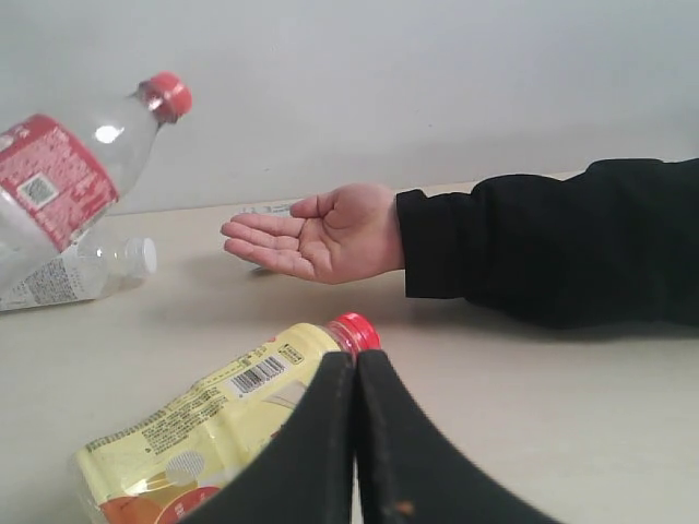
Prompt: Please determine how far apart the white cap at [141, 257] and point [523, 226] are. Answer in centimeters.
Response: 36.2 centimeters

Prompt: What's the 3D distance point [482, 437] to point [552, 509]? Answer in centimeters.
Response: 5.8 centimeters

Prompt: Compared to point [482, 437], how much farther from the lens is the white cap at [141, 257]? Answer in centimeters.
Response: 18.4 centimeters

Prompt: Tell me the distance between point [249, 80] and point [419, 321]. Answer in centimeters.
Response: 36.4 centimeters

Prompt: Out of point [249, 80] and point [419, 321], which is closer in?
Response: point [419, 321]

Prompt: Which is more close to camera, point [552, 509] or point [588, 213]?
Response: point [552, 509]

